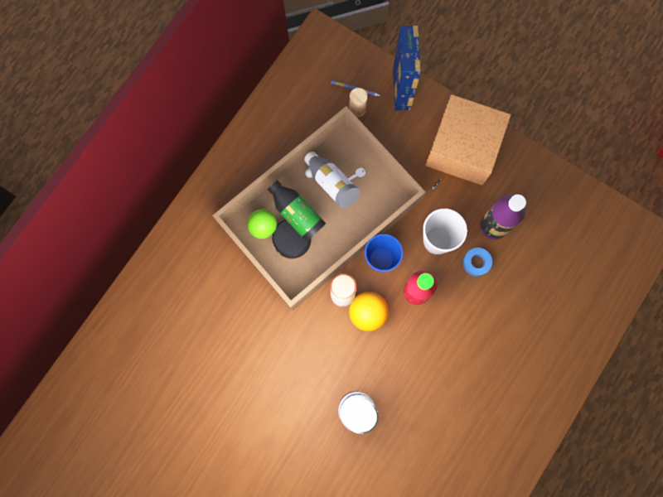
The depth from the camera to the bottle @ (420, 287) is 4.4 feet.
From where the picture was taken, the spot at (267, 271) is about 4.9 feet away.
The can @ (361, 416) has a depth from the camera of 3.6 feet.
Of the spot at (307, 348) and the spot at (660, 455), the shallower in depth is the spot at (307, 348).
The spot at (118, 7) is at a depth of 8.6 feet.
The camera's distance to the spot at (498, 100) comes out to 8.3 feet.
